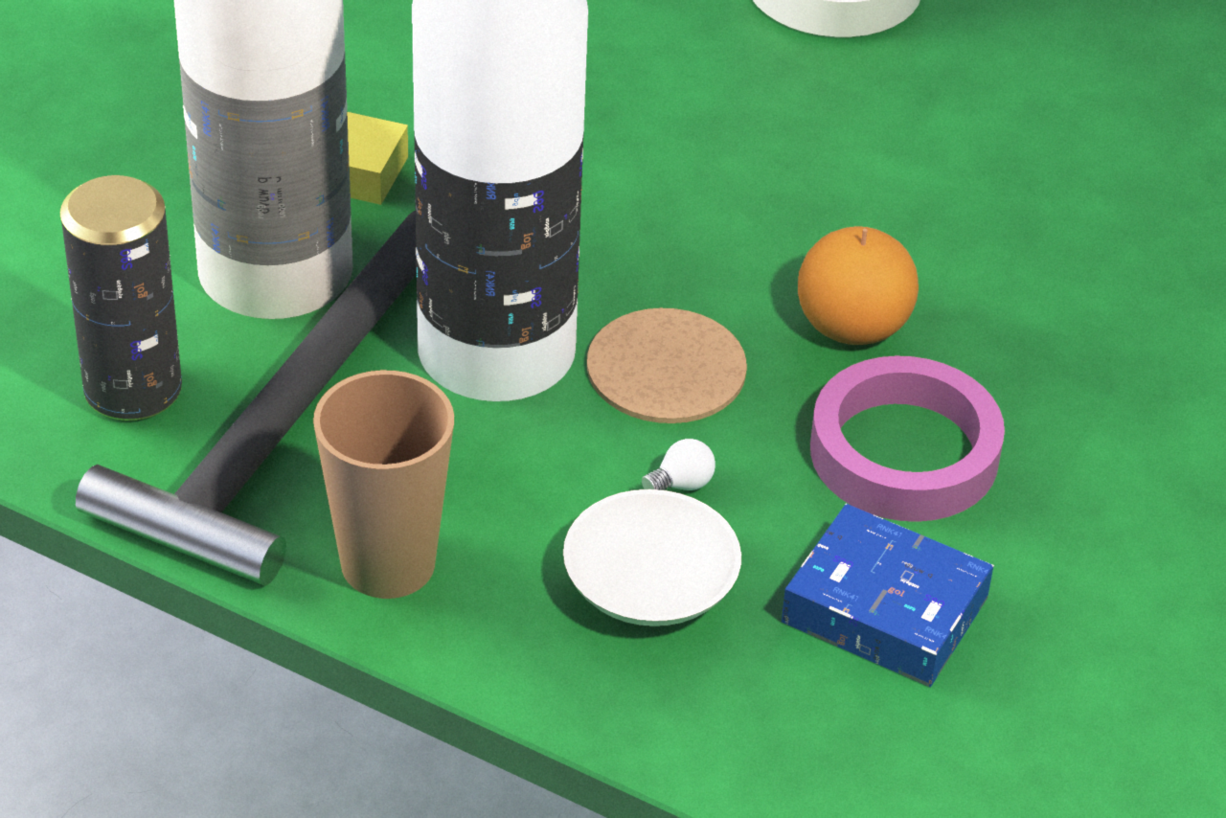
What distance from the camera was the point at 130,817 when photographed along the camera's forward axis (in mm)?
2286

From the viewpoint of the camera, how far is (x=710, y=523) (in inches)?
58.43

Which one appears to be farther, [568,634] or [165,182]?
[165,182]

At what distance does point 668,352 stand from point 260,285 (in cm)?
22.9

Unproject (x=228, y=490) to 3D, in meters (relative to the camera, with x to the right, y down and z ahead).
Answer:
(-0.200, 0.042, 1.489)

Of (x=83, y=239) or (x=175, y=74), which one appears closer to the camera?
(x=83, y=239)

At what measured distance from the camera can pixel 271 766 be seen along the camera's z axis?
2.33 metres

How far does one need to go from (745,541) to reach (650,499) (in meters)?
0.06

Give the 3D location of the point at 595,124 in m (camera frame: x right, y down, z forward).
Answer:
(-0.011, -0.172, 1.743)

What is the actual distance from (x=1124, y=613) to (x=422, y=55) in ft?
1.50

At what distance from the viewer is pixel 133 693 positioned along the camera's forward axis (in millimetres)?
2376

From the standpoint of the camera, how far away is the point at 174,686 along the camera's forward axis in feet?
7.82

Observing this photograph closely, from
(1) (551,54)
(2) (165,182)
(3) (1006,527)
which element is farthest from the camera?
(2) (165,182)

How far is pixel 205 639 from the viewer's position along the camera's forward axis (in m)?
2.42

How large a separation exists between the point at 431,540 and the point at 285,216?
0.22 m

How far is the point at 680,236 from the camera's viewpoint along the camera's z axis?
167.3 centimetres

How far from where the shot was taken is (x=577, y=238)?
1.53 meters
